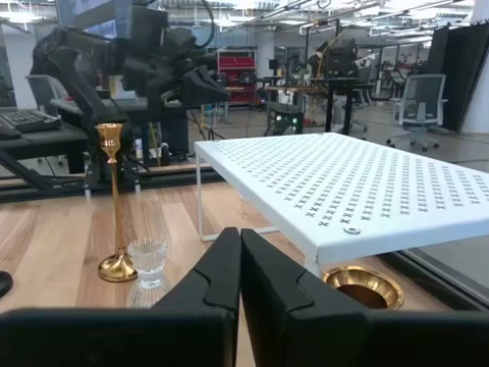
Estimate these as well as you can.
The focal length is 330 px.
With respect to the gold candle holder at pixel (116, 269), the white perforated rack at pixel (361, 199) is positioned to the right in the frame.
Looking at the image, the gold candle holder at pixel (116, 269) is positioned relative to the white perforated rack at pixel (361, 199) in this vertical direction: down.
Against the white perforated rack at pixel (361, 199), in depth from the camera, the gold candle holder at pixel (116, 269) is farther.
